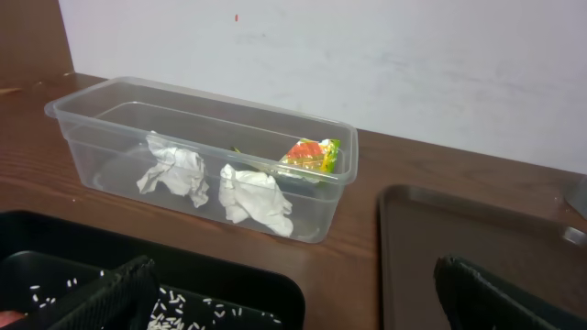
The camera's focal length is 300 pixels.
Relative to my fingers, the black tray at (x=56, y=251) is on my left.
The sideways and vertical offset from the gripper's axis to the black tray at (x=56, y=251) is 0.209 metres to the left and 0.109 metres down.
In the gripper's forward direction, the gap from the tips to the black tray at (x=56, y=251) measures 0.127 metres.
